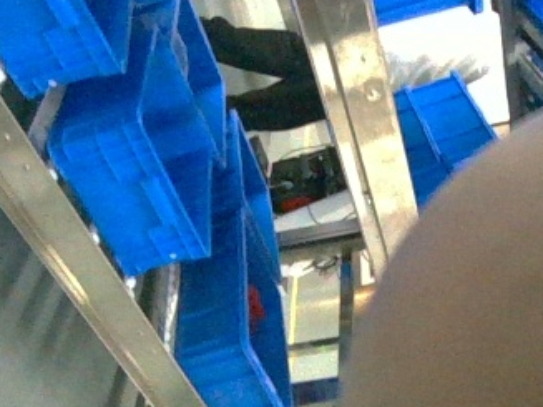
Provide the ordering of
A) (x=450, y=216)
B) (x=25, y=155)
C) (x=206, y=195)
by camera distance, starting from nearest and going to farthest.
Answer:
(x=450, y=216), (x=25, y=155), (x=206, y=195)

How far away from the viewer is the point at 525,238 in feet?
0.21

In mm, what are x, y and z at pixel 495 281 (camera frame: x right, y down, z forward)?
(22, 8, 64)

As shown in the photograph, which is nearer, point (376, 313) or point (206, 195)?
point (376, 313)

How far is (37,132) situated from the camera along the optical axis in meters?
1.10

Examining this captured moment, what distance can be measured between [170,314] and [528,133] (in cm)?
145.1

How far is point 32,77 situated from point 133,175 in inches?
8.29

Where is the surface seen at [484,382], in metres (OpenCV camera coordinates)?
(0.020, 0.017, 0.060)

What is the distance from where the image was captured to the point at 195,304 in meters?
1.53

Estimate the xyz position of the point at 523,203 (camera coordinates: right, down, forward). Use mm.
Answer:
(26, 0, 66)

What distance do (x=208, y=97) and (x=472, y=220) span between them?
1.86 meters

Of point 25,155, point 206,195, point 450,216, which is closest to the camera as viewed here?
point 450,216

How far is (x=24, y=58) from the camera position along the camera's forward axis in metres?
1.05

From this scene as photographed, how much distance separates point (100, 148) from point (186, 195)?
13.13 inches

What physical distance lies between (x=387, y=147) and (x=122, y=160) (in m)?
0.44

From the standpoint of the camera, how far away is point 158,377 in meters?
1.38

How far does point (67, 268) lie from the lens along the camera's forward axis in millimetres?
1181

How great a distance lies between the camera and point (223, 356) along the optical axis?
1.41 m

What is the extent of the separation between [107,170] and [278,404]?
0.71 metres

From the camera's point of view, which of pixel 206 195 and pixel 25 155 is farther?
pixel 206 195

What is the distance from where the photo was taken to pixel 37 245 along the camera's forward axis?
3.755 feet

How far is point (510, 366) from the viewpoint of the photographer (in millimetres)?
59
